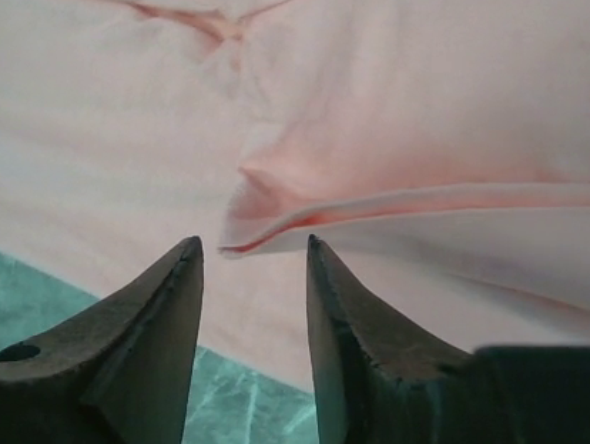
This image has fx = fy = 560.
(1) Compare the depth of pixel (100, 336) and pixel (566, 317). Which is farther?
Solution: Pixel (566, 317).
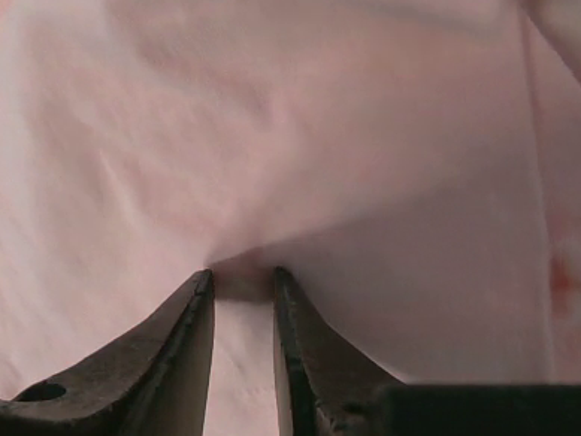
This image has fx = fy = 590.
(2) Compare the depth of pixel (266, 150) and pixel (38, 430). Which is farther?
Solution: Pixel (266, 150).
